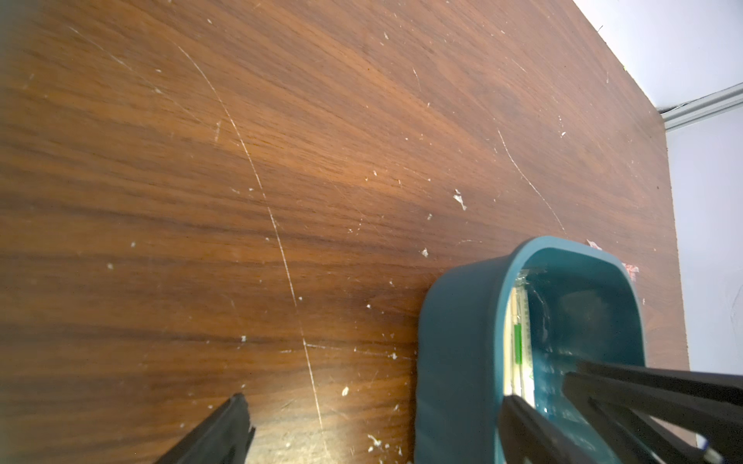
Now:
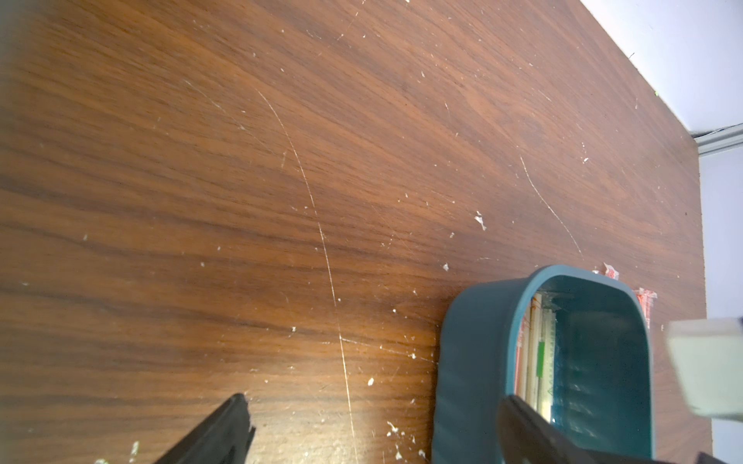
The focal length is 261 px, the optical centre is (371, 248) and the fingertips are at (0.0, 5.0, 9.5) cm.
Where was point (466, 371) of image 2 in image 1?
[449, 367]
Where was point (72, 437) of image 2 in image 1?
out of view
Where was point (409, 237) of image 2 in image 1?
[380, 220]
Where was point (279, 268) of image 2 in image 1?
[220, 265]
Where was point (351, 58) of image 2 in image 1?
[299, 12]
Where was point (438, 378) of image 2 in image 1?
[417, 378]
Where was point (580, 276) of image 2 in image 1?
[568, 248]
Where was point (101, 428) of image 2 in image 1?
out of view
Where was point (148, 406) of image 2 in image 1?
[37, 462]
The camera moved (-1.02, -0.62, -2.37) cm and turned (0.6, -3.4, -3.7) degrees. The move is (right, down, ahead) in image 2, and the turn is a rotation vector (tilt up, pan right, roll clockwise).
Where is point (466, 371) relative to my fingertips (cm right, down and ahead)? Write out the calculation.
Same point in image 1: (449, 367)
Lens distortion: small
Corrected for the turn = (449, 367) rotated by (-0.6, 3.4, 3.7) degrees = (458, 378)
Parallax in x = 458 - 466 = -8 px, too small to triangulate
Estimated depth ≈ 15.3 cm
Right of the camera ≈ 5.5 cm
Down from the camera ≈ 6.7 cm
From the fingertips = (right, down, depth) - fingertips = (5.5, 6.7, 15.3) - (0.0, 5.0, 9.5) = (5.5, 1.7, 5.8) cm
Is that point where the fingertips would close? no
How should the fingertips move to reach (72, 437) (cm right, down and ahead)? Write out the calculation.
Same point in image 1: out of view, so can't triangulate
Estimated depth ≈ 10.2 cm
Right of the camera ≈ -11.8 cm
Down from the camera ≈ 6.9 cm
From the fingertips = (right, down, depth) - fingertips = (-11.8, 6.9, 10.2) - (0.0, 5.0, 9.5) = (-11.8, 1.9, 0.7) cm
Is that point where the fingertips would close? no
